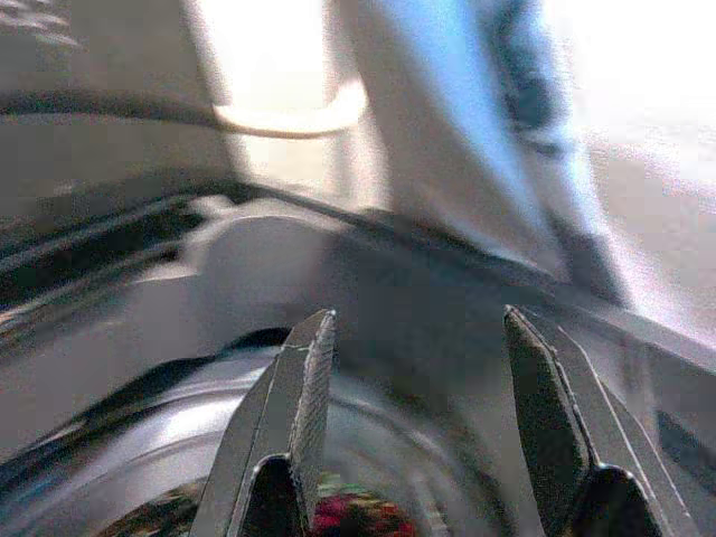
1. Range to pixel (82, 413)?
It's about 11.3 inches away.
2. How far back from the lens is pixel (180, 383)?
13.7 inches or so.
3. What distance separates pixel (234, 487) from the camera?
It's 2.5 inches away.
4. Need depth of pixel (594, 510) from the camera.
That's 2.7 inches.
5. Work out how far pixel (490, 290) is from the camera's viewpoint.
Approximately 8.3 inches.
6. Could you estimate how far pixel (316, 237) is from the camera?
Roughly 11.3 inches from the viewpoint.
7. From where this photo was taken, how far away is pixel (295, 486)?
Looks like 2.8 inches.
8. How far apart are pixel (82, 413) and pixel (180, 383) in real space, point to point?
Looks like 2.9 inches.
